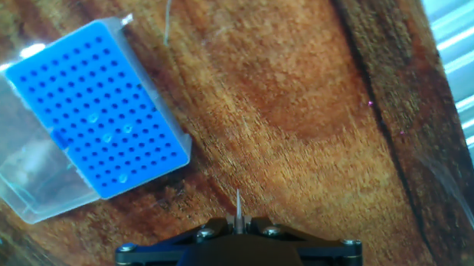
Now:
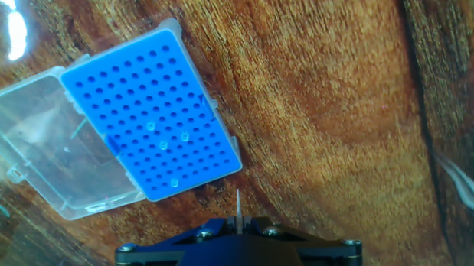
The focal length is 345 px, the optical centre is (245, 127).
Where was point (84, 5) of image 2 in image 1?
[32, 10]
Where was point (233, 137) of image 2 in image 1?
[186, 134]
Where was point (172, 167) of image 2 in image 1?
[120, 162]
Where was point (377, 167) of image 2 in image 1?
[337, 164]
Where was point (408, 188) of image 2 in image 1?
[375, 187]
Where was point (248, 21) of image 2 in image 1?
[185, 17]
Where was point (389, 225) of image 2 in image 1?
[362, 230]
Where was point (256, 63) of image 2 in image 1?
[200, 58]
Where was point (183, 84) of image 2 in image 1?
[120, 74]
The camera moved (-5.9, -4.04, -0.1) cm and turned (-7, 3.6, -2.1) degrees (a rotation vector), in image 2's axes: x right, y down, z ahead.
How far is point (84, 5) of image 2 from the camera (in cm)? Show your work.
In image 1: (32, 10)
Lens distortion: small
With the camera's turn undone = (32, 10) rotated by (7, -3.6, 2.1) degrees = (-6, -55)
Shift in x = -6 - 84 = -90 px
Pixels from centre = -6 - 245 = -251 px
Depth = (focal length · move right - pixels from centre · move ahead) / shift = (345 · (-5.9) - (-251) · (-0.1)) / (-90) = (-2035.5 - 25.1) / (-90) = -2060.6 / (-90) = 22.9 cm
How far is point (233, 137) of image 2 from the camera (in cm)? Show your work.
In image 1: (186, 134)
Lens distortion: small
With the camera's turn undone = (186, 134) rotated by (7, -3.6, 2.1) degrees = (164, 89)
Shift in x = 164 - 233 = -69 px
Pixels from centre = 164 - 245 = -81 px
Depth = (focal length · move right - pixels from centre · move ahead) / shift = (345 · (-5.9) - (-81) · (-0.1)) / (-69) = (-2035.5 - 8.1) / (-69) = -2043.6 / (-69) = 29.6 cm
